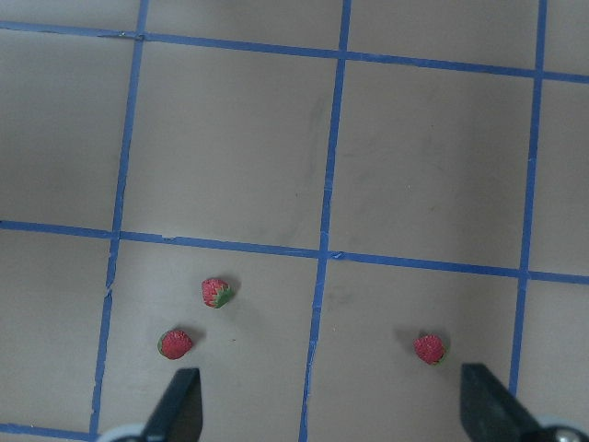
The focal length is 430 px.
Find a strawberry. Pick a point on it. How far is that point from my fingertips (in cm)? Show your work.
Where the fingertips would meet: at (328, 376), depth ~ 16.0 cm
Strawberry: at (175, 343), depth ~ 47.5 cm
Ahead = object depth - fingertip depth = 47.5 - 16.0 = 31.5 cm
Right of the fingertips ~ -14.6 cm
Down from the fingertips ~ 7.6 cm
Distance = sqrt(ahead**2 + right**2 + down**2) = sqrt(31.5**2 + (-14.6)**2 + 7.6**2) = 35.5 cm
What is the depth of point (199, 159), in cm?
50.2
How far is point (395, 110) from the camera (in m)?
0.50
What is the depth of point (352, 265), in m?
0.50
